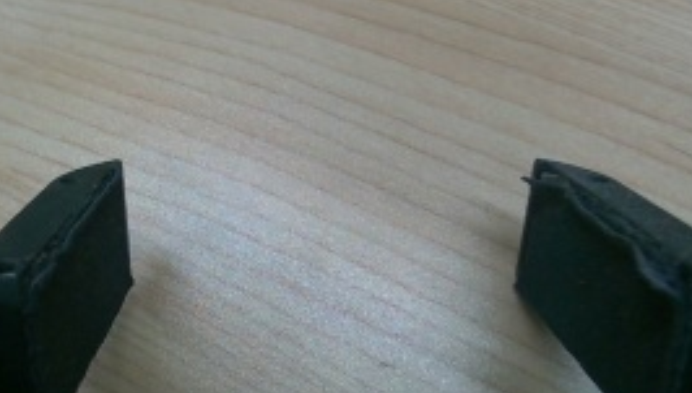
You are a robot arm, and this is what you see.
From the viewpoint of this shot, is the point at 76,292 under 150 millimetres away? Yes
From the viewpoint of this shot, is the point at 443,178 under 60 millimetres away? No
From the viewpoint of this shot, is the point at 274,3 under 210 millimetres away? Yes
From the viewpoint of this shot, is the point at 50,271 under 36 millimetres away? No
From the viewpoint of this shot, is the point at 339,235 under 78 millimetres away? No
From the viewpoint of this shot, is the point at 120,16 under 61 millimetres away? No
